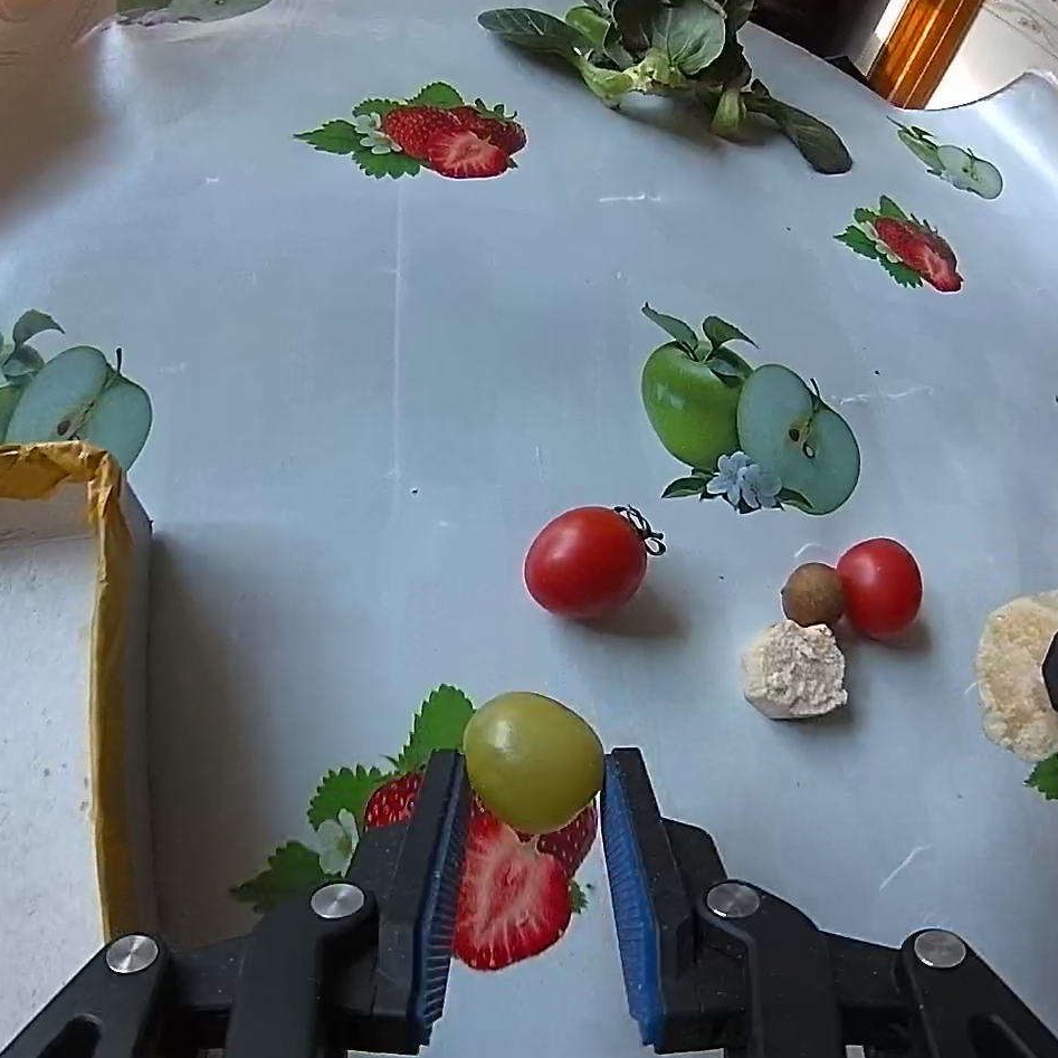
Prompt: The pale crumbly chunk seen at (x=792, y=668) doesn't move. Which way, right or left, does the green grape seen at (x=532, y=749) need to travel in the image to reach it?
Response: right

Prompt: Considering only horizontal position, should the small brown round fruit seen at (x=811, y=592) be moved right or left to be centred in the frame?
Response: left

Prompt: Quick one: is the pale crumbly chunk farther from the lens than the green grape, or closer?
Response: farther

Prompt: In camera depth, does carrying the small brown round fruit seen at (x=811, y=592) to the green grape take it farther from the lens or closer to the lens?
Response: closer

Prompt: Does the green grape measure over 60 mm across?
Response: nope

